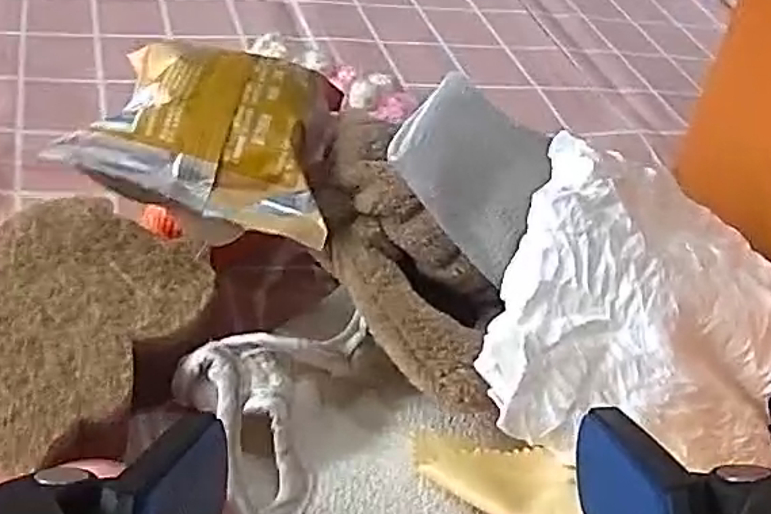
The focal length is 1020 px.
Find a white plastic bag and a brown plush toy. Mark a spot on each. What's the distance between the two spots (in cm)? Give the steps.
White plastic bag: pixel (641, 304), depth ≈ 30.5 cm
Brown plush toy: pixel (423, 299), depth ≈ 33.0 cm
Difference across the image ≈ 6.7 cm
Depth difference = 33.0 - 30.5 = 2.5 cm
Total distance = √(difference across the image² + depth difference²) = √(6.7² + 2.5²) = 7.2 cm
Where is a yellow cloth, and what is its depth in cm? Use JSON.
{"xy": [521, 487], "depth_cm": 28.5}
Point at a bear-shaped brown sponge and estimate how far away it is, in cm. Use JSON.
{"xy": [25, 365], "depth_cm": 27.6}
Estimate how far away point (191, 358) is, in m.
0.301
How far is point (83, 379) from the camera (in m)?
0.277
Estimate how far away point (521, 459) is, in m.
0.298
